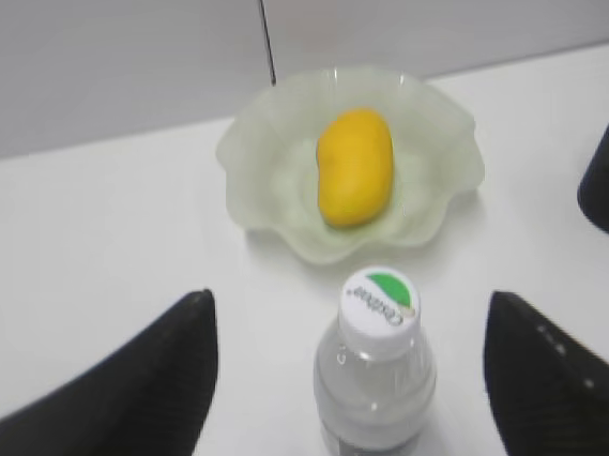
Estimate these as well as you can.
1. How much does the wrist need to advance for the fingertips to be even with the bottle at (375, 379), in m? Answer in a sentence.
Depth-wise, along the approach, the bottle at (375, 379) lies in front of the fingers by 0.075 m.
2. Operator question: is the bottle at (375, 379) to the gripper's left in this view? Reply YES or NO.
NO.
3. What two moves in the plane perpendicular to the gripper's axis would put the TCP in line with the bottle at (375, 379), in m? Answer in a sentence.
It's 0.012 m to the right and 0.076 m down in the gripper's frame.
